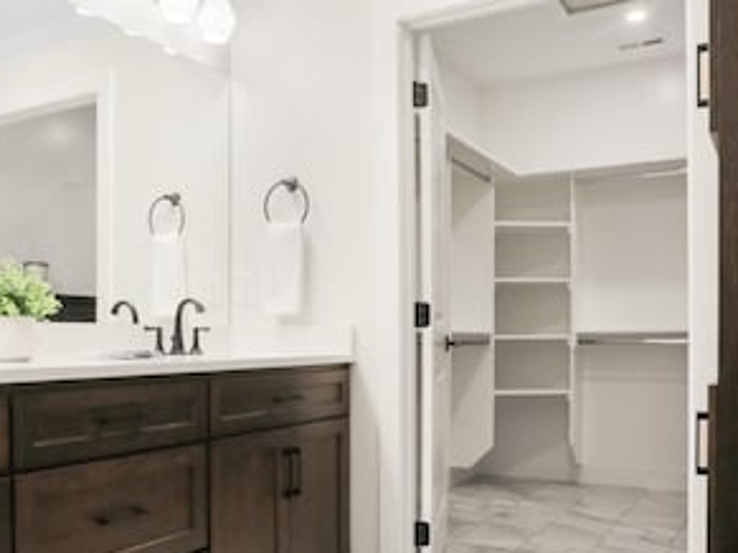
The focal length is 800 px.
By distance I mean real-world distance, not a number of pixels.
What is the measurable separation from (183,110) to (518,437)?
11.6 feet

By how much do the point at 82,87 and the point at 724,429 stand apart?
215 cm

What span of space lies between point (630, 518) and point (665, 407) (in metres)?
1.04

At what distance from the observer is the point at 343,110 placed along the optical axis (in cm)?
299

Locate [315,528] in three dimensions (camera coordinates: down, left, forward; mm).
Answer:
(863, 187, 2659)

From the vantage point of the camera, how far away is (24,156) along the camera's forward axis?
2.39m

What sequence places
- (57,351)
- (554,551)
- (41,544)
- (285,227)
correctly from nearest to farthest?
(41,544) → (57,351) → (285,227) → (554,551)

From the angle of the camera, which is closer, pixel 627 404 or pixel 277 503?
pixel 277 503

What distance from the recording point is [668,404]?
5.20m

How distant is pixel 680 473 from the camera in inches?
201

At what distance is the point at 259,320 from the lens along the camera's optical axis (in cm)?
309

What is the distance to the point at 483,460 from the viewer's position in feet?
18.3

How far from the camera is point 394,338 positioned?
2.87 meters

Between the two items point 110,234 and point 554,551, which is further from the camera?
point 554,551

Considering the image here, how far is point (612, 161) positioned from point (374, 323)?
271 cm

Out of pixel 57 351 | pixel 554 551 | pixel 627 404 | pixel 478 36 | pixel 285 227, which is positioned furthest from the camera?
pixel 627 404

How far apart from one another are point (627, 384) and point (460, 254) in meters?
1.34

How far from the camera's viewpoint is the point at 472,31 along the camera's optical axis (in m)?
4.35

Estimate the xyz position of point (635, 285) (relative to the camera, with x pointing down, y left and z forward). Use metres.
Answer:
(0.08, -1.64, 5.34)

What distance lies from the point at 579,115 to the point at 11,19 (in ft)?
12.1

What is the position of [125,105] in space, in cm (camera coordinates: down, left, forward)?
(-60, 87, 278)

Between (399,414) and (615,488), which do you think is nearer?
(399,414)

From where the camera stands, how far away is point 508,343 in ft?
18.4
